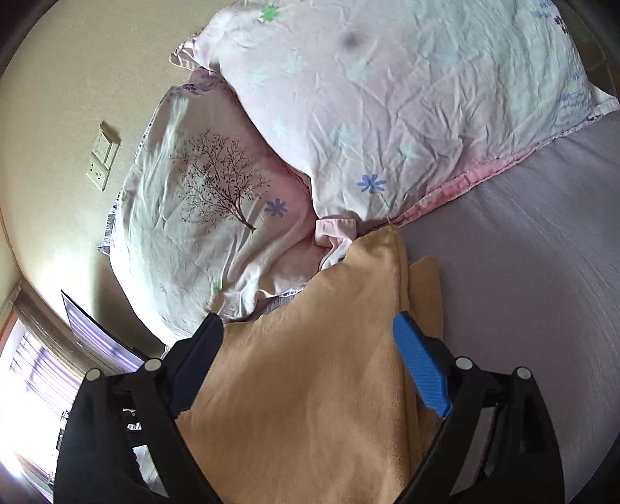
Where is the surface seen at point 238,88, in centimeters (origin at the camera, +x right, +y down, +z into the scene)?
(-7.9, -18.5, 21.3)

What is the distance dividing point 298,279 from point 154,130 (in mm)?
283

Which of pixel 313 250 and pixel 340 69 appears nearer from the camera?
pixel 340 69

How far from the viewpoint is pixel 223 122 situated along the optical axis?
24.5 cm

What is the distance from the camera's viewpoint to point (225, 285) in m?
0.31

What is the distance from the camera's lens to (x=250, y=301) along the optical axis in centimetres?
31.5

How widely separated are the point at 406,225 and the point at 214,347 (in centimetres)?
22.3

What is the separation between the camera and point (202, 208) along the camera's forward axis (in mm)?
267

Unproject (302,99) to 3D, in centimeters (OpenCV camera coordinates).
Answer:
(-0.5, -13.2, 17.6)

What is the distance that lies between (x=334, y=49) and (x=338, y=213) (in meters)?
0.17

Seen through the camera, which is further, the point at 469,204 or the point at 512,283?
the point at 469,204

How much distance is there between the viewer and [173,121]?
0.24 meters

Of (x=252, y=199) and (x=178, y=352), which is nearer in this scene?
(x=178, y=352)

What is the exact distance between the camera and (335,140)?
189 millimetres

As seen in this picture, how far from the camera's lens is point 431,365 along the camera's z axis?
0.233ft

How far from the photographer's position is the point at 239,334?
1.026 ft

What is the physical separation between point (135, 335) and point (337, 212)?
1.00 m
